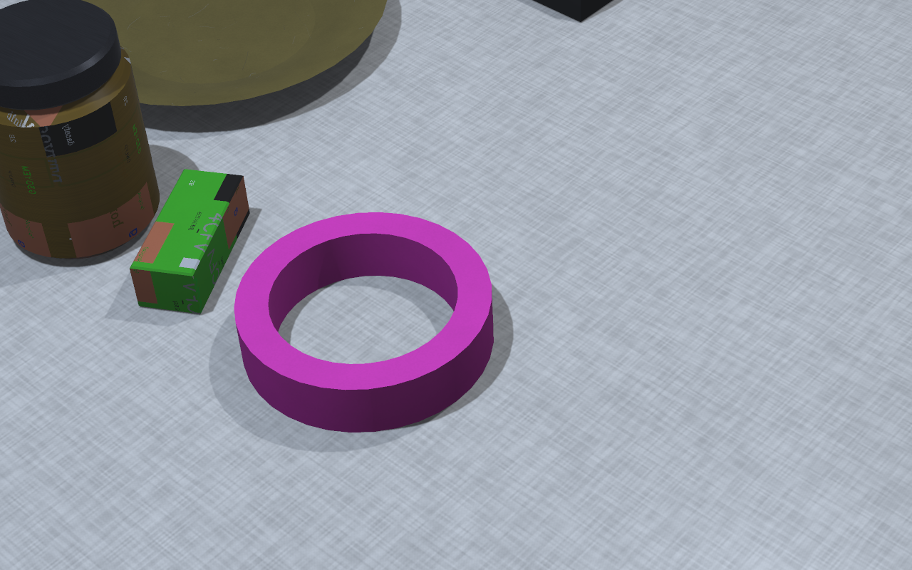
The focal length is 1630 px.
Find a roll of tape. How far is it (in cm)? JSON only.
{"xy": [375, 384], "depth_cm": 61.7}
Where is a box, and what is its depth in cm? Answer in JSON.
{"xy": [190, 241], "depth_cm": 68.4}
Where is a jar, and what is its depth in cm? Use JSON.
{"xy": [70, 132], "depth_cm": 66.3}
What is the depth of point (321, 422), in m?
0.63
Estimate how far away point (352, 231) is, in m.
0.68
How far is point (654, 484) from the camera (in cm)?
60.6
